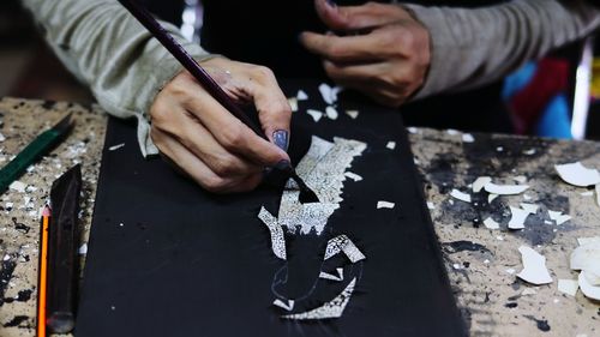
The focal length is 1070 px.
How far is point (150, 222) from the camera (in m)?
0.709
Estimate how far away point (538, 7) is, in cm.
91.8
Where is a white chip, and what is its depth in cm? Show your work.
Position in the image: (505, 188)
Endpoints: (484, 187), (528, 187)
Span in the image = 528 - 484 = 44 px
True span ≈ 3.2 cm
Distance from the camera = focal length × true span / span in the image = 1070 × 3.2 / 44 = 77.8 cm
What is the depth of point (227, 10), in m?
0.959
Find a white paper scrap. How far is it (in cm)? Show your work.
Position in the image: (328, 307)
Endpoints: (282, 317), (353, 290)
Span in the image = √((353 - 282)² + (317 - 290)²) = 76 px
True span ≈ 4.6 cm
Distance from the camera = focal length × true span / span in the image = 1070 × 4.6 / 76 = 64.8 cm
